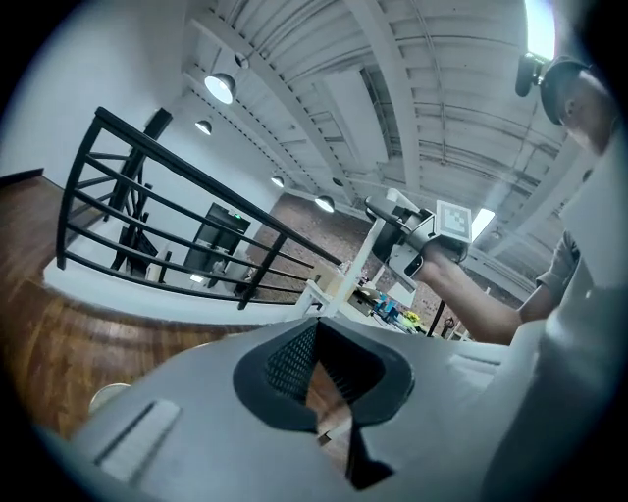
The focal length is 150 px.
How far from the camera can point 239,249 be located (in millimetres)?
6615

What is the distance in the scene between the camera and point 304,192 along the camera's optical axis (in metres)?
5.878

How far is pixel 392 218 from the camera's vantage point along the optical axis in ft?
0.766

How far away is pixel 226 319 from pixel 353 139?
2.769 meters

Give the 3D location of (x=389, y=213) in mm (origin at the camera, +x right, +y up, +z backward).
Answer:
(128, 56, -235)

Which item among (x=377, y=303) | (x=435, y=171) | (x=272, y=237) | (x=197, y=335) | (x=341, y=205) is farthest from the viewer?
(x=272, y=237)

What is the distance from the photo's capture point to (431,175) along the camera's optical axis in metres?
1.972

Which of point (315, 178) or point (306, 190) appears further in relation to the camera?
point (306, 190)

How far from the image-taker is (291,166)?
455.0 cm

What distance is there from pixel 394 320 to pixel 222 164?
20.359 feet

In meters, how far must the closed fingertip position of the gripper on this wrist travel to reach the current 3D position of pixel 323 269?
0.874

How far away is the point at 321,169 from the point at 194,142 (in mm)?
4223

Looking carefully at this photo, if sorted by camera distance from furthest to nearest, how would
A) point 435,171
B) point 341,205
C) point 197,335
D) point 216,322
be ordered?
point 341,205 > point 435,171 > point 216,322 > point 197,335

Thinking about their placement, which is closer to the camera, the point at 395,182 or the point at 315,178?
the point at 395,182

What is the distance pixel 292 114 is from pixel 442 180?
2.791 metres

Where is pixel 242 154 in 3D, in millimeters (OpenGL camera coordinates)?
(-2609, 3363, -4626)

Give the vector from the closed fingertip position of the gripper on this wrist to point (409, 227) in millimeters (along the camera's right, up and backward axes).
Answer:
(148, 83, -108)

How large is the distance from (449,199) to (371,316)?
2716mm

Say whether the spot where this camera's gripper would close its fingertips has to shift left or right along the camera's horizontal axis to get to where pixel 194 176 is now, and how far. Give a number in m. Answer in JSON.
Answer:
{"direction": "left", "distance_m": 0.634}

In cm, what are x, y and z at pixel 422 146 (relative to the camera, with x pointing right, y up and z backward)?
(155.7, 143.6, -161.5)

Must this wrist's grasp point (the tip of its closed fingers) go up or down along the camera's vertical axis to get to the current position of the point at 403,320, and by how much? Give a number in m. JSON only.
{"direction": "down", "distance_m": 0.754}

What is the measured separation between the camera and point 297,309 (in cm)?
96.6

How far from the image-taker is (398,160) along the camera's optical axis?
2166mm

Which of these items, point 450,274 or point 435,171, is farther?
point 435,171

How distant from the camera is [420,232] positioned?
0.196 metres

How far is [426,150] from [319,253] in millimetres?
2145

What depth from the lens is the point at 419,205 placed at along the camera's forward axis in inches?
114.11
